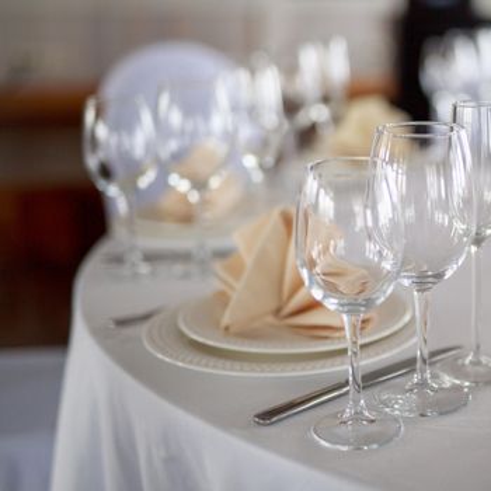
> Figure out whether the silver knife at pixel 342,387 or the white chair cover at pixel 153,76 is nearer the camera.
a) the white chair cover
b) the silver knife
b
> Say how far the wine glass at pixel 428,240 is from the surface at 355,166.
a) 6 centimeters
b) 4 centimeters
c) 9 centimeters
c
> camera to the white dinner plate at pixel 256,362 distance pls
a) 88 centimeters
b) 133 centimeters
b
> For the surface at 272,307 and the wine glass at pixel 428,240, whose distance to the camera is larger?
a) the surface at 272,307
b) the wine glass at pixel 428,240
a
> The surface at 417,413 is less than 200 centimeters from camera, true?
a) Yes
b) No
a
